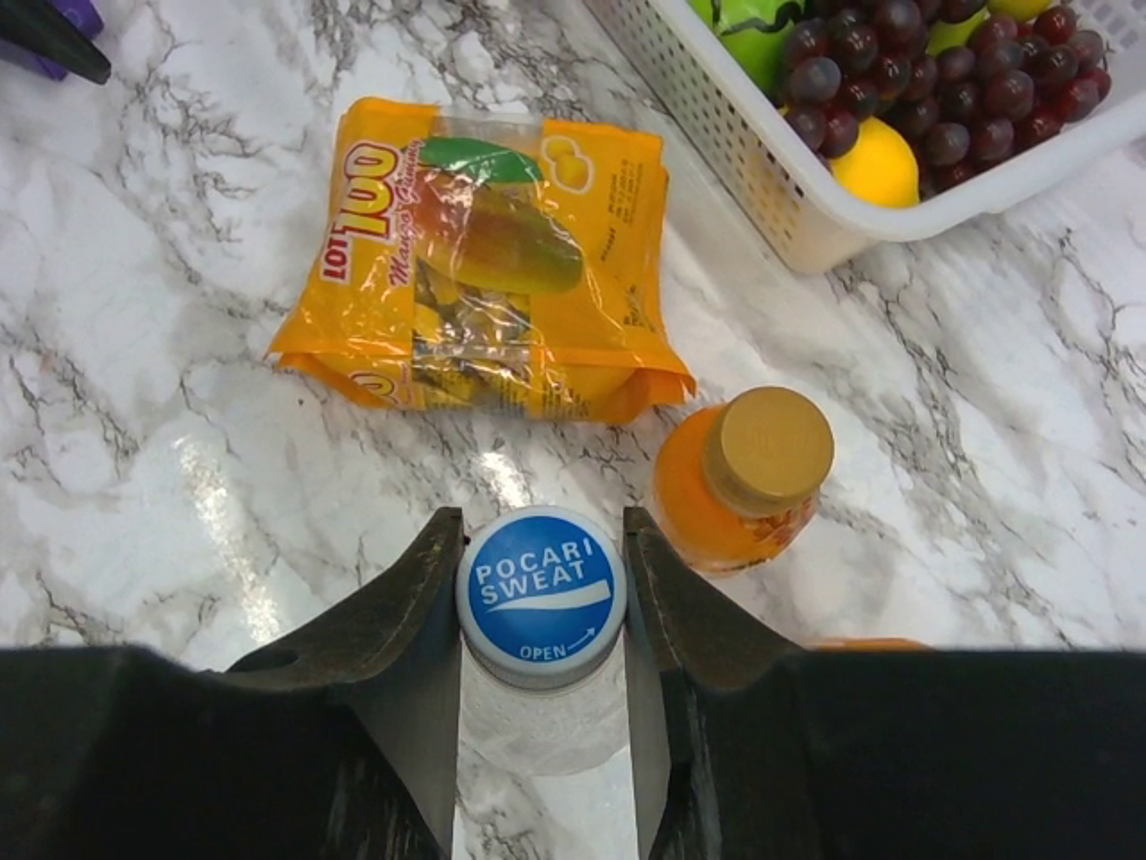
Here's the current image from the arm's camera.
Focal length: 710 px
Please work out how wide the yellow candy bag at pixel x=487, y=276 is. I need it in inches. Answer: 6.1 inches
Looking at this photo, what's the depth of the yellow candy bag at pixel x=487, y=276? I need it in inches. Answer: 12.0 inches
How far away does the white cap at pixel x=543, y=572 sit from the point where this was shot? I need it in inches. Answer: 4.7 inches
